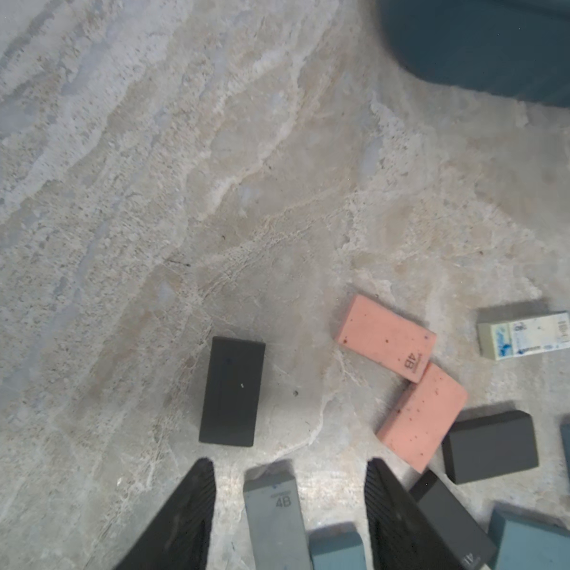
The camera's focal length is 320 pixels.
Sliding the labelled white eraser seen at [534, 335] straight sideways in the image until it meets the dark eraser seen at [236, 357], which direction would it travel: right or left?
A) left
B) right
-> A
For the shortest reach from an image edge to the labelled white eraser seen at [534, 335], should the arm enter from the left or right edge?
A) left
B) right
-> B
